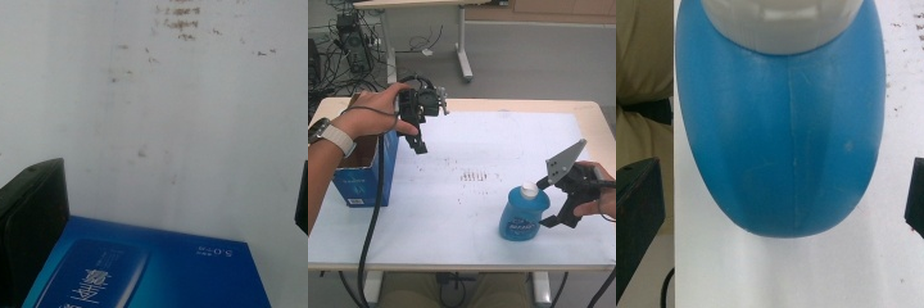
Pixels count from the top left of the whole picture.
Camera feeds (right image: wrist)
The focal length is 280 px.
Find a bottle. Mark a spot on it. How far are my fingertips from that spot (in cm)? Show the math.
Where the fingertips would meet: pixel (780, 170), depth ≈ 11.2 cm
Bottle: pixel (778, 129), depth ≈ 5.8 cm
Forward = object depth − fingertip depth = 5.8 − 11.2 = -5.4 cm
Right of the fingertips ≈ -0.5 cm
Down from the fingertips ≈ -1.2 cm
Distance = √(forward² + right² + down²) = √((-5.4)² + (-0.5)² + (-1.2)²) = 5.6 cm
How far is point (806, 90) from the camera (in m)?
0.055
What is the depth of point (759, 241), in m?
0.212
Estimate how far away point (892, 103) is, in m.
0.236
